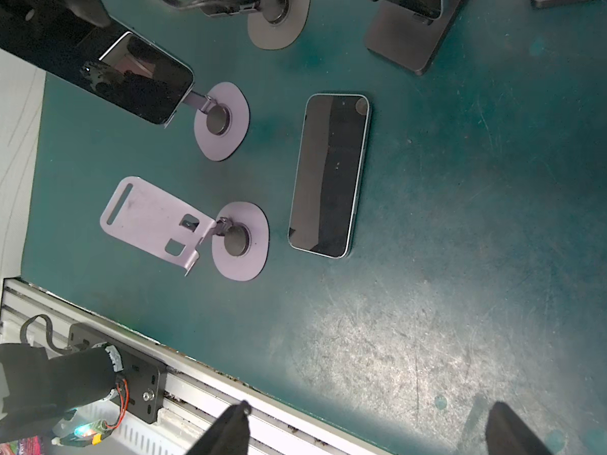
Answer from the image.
[request] Need depth of the bench at 548,250 from the camera.
[reply] about 9.1 inches
[request] Along the viewing direction, how far away is the slim silver-edged phone at 330,176?
[reply] about 13.2 inches
[request] Please report the distance between the lens and the surface at 339,176.
[reply] about 13.0 inches
[request] How far from the camera would you say the surface at 152,357 is?
[reply] about 18.8 inches
[request] Is the surface at 107,194 in excess of 50 inches from the lens?
[reply] no
[request] Guess how far the surface at 254,128 is from the lens.
[reply] about 15.8 inches
[request] Depth reading at the surface at 218,43?
[reply] about 17.3 inches
